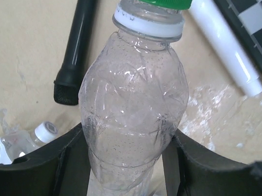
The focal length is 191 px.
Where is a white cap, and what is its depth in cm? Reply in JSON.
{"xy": [45, 131], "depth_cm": 27.4}
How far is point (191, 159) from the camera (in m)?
0.07
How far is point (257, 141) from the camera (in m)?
0.30
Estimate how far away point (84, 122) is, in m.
0.10
